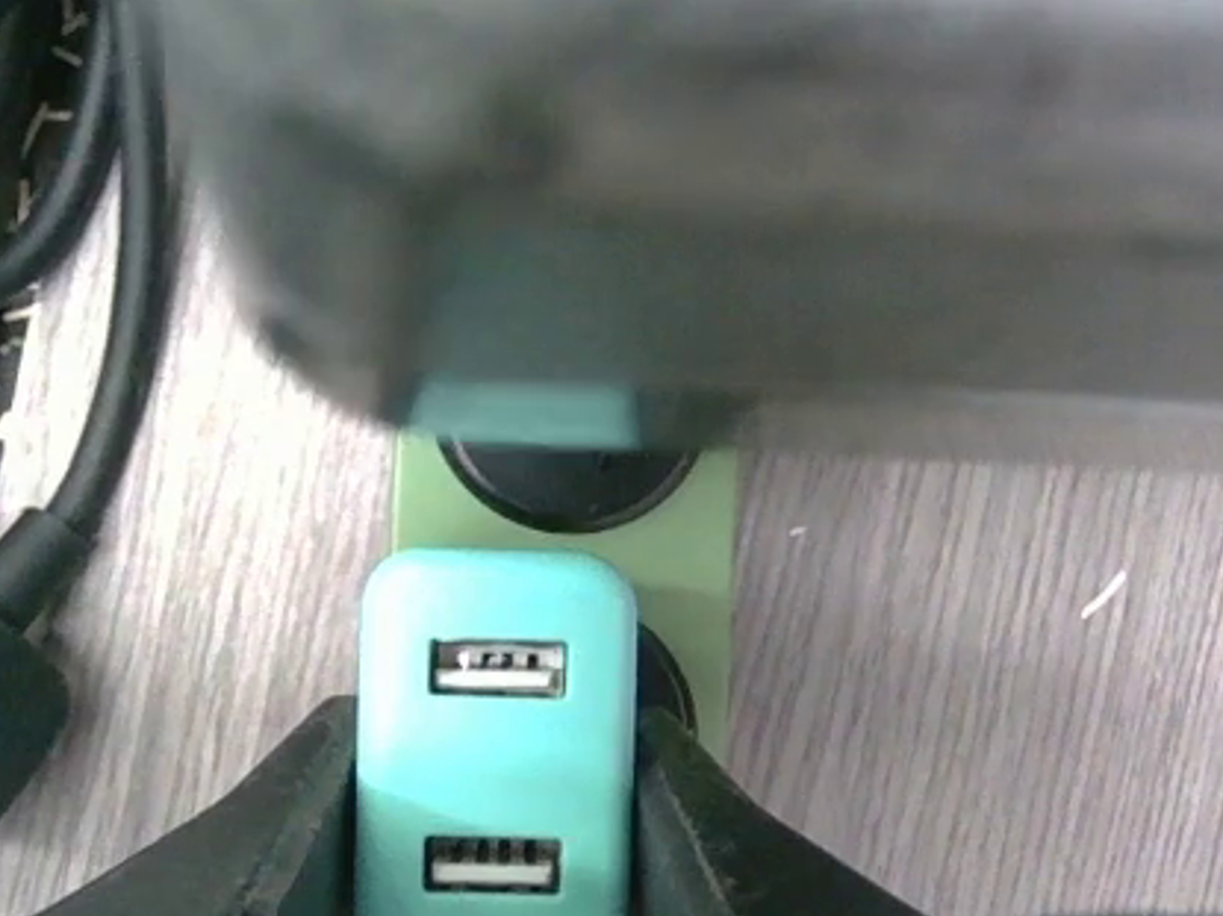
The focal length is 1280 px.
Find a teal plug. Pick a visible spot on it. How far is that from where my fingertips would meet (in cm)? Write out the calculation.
Where the fingertips would meet: at (489, 730), depth ≈ 14.9 cm
Teal plug: at (490, 625), depth ≈ 11.6 cm
Forward = object depth − fingertip depth = 11.6 − 14.9 = -3.3 cm
Right of the fingertips ≈ 0.1 cm
Down from the fingertips ≈ -1.3 cm
Distance = √(forward² + right² + down²) = √((-3.3)² + 0.1² + (-1.3)²) = 3.5 cm
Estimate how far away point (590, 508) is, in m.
0.16
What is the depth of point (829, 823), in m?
0.20
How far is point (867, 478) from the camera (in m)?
0.20
